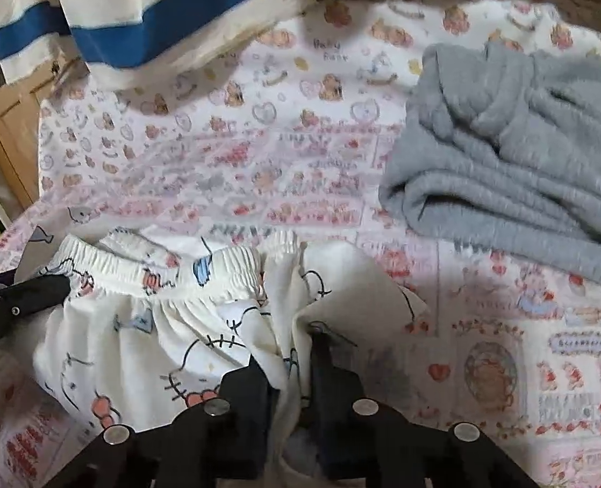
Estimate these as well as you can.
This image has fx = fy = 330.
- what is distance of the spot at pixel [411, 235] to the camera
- About 21 cm.
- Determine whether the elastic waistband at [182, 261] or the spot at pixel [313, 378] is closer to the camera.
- Going with the spot at pixel [313, 378].
